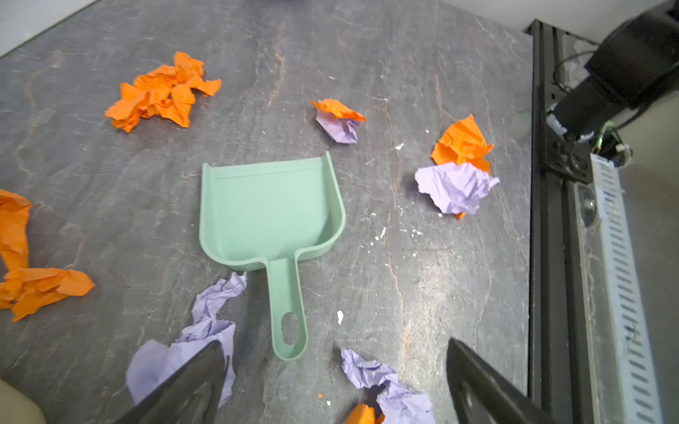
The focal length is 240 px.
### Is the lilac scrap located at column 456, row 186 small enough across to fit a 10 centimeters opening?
yes

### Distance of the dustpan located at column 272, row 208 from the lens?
Close to 26.7 centimeters.

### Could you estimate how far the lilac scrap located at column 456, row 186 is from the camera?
Its depth is about 28.8 centimeters.

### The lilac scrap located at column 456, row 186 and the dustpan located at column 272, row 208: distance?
approx 21.9 centimeters

